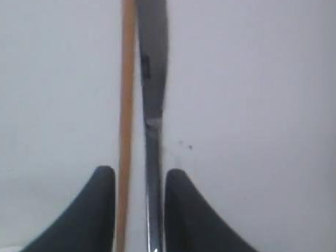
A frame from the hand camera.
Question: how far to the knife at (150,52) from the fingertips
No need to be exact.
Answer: 0.11 m away.

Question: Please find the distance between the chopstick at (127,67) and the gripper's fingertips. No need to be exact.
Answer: It's 0.11 m.

